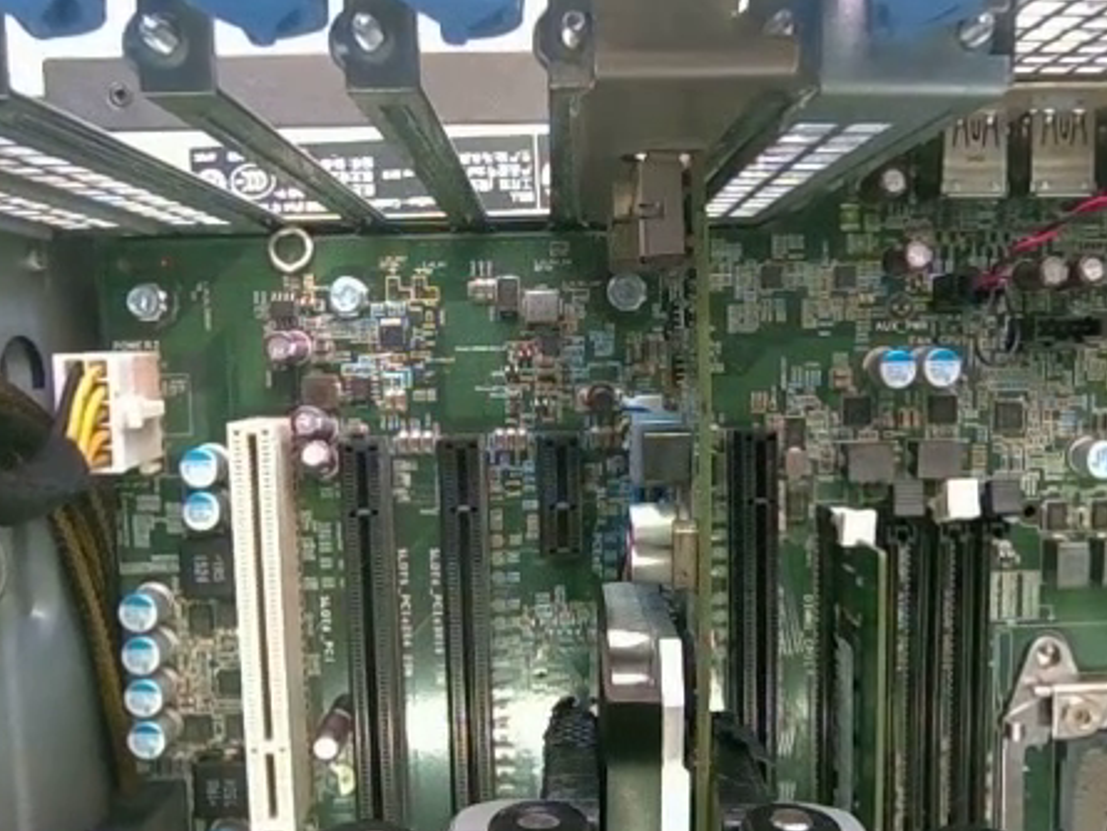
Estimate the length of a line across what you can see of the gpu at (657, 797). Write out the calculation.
Actual size ≈ 1.2 cm
Opposite edges: (603, 799), (690, 797)
Size in the image = √((690 - 603)² + (799 - 797)²) = 87 px
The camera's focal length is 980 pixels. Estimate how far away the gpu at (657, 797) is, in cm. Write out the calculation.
Distance from the camera = focal length · actual size / size in the image = 980 · 1.2 / 87 = 13.5 cm
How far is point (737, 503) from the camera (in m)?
0.210
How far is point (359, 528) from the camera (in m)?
0.208
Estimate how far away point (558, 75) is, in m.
0.100
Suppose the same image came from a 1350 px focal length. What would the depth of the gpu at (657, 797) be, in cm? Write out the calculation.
Distance from the camera = focal length · actual size / size in the image = 1350 · 1.2 / 87 = 18.6 cm
